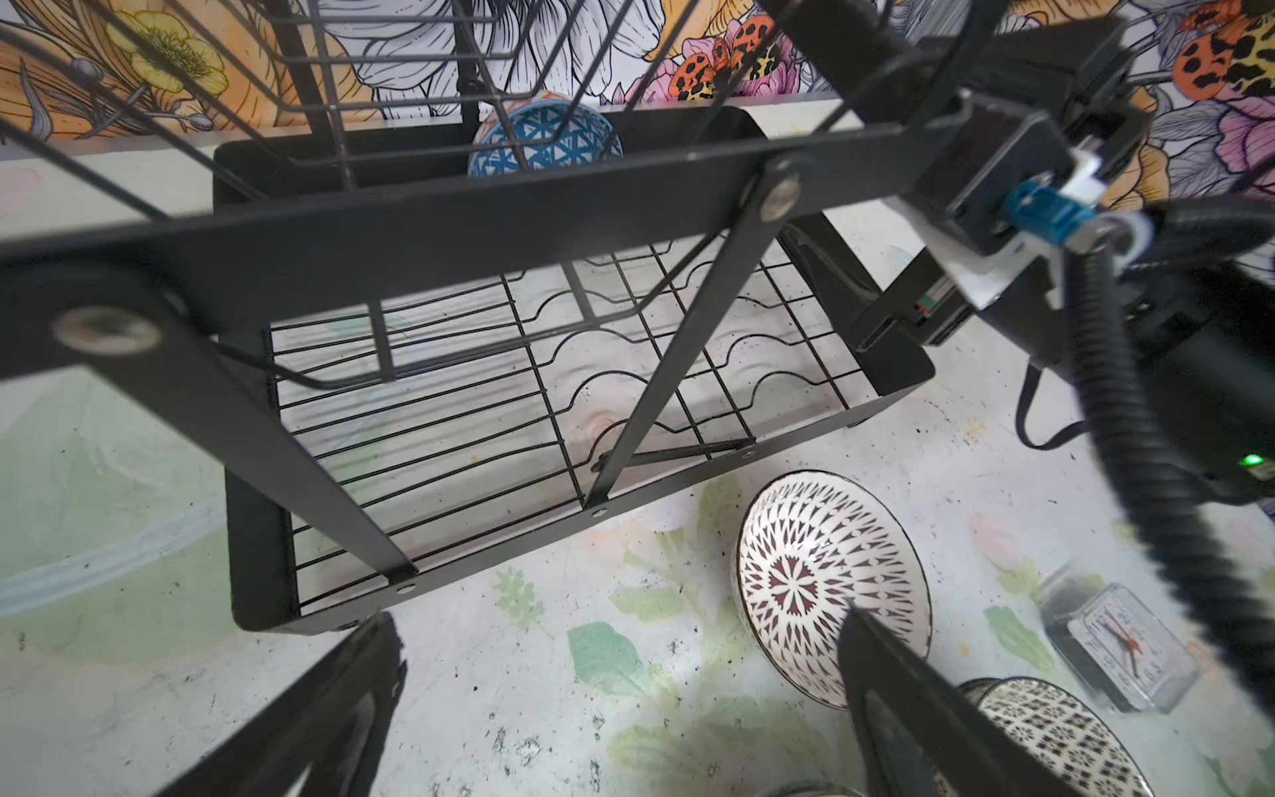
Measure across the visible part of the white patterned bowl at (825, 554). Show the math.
True size ~ 10.7 cm
Edge pixels: (753, 631), (903, 532)
Size in the image = sqrt((903 - 753)**2 + (631 - 532)**2) = 180 px
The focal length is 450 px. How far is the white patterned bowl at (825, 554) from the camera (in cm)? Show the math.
Distance = focal length * true size / size in the image = 450 * 10.7 / 180 = 26.8 cm
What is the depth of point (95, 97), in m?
0.346
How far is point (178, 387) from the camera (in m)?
0.064
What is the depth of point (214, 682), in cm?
21.9
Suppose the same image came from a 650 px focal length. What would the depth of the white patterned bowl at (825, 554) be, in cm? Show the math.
Distance = focal length * true size / size in the image = 650 * 10.7 / 180 = 38.6 cm
